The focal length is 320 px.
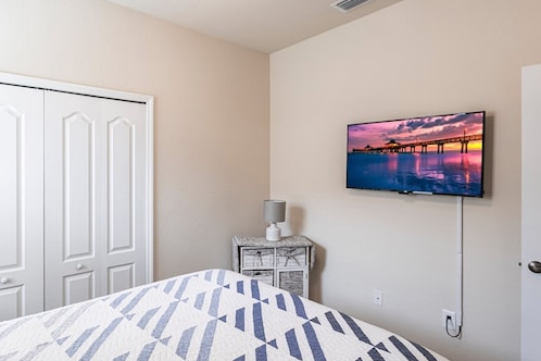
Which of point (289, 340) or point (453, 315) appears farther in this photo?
point (453, 315)

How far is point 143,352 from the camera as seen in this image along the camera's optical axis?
118 cm

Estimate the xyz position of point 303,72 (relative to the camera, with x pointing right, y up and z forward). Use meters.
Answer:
(0.32, 1.07, 3.17)

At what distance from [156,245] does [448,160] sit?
2.24 metres

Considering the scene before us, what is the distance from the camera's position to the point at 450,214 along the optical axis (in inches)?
91.1

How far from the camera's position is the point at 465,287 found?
2.26m

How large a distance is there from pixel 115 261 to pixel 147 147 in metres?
0.92

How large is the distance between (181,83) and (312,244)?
1851 millimetres

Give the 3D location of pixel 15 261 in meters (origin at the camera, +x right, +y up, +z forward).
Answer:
(-1.63, -0.52, 1.92)

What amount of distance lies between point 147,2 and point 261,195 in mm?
2064

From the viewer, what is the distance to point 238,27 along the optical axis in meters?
2.77

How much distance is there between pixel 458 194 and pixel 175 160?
2.11 meters

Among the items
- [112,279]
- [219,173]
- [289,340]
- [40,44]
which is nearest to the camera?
[289,340]

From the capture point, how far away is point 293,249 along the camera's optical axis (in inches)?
114

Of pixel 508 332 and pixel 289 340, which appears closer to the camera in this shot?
pixel 289 340

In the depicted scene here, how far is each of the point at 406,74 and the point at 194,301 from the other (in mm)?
2174

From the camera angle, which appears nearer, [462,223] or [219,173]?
[462,223]

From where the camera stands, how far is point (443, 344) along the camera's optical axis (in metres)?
2.37

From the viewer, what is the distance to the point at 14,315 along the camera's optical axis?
193 cm

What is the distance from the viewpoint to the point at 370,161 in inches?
103

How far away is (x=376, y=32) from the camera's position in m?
2.62

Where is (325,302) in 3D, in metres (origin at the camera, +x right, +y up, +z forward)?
(0.50, -1.14, 3.08)

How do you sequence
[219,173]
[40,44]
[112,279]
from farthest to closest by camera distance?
[219,173] → [112,279] → [40,44]
